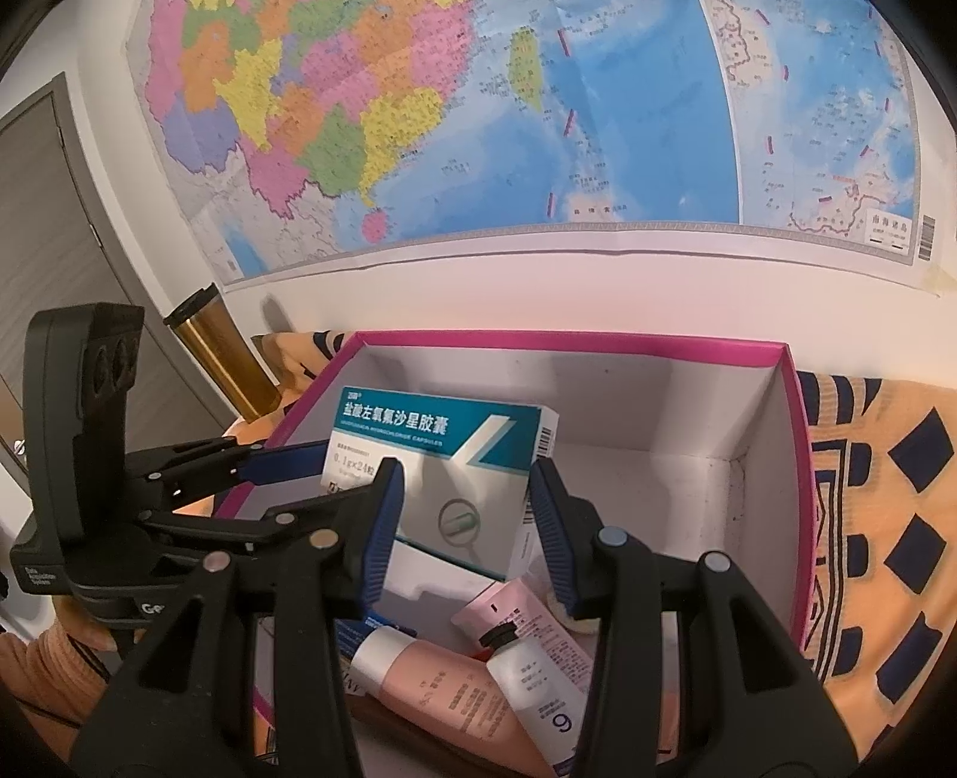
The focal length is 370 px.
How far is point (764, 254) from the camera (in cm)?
14.8
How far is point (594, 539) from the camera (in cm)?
7.5
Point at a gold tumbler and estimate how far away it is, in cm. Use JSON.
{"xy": [201, 319], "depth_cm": 36.2}
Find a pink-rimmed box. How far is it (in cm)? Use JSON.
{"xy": [686, 444], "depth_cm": 20.8}
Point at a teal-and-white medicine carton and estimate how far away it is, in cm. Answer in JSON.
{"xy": [466, 455], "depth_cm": 13.7}
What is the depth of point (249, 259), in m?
0.462
